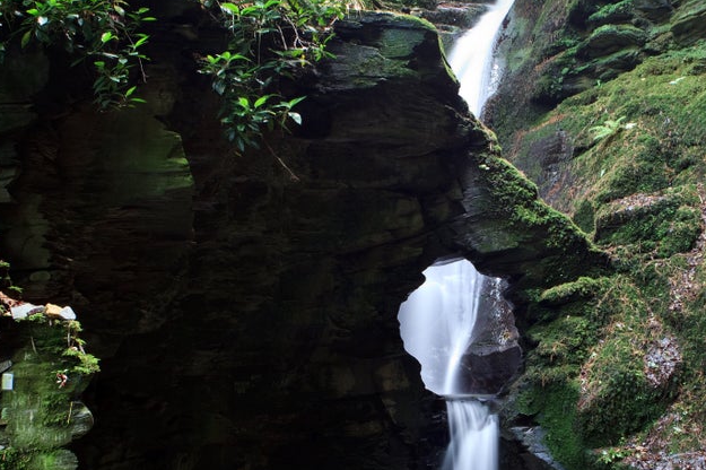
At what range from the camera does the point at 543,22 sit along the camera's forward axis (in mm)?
15635

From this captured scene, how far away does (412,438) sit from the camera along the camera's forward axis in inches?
458

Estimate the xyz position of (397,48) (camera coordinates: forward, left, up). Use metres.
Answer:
(9.52, -0.57, 2.28)

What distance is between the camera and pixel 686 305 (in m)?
10.0

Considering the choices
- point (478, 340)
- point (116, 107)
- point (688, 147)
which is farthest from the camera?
point (478, 340)

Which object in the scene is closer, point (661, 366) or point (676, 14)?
point (661, 366)

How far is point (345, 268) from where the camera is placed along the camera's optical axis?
11209mm

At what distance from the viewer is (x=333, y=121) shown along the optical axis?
9.80m

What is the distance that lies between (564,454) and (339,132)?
5.09 meters

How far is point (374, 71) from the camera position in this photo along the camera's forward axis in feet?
31.2

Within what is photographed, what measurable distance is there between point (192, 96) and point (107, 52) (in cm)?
135

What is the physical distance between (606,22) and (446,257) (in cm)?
596

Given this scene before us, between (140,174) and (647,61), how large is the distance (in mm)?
9258

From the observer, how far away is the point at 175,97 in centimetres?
815

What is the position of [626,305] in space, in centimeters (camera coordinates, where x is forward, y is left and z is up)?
(1068, -394, -102)

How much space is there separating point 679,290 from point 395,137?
445cm

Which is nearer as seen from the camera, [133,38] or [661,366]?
[133,38]

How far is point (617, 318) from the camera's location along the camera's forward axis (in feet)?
34.9

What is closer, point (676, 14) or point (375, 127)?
point (375, 127)

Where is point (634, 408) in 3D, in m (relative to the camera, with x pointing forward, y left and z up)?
(9.59, -3.66, -2.26)

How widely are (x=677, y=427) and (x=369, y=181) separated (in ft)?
16.8

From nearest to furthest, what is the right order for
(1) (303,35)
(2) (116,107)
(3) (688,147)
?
(2) (116,107)
(1) (303,35)
(3) (688,147)

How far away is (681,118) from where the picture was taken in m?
11.7
